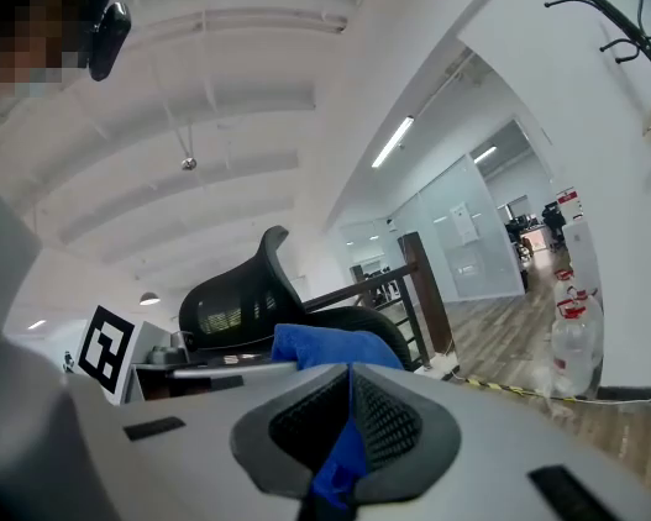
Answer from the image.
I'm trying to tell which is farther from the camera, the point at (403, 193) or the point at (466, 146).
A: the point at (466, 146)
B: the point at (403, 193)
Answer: B
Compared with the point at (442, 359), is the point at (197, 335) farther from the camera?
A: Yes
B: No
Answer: B
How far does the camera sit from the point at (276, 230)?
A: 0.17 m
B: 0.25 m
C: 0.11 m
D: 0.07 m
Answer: B
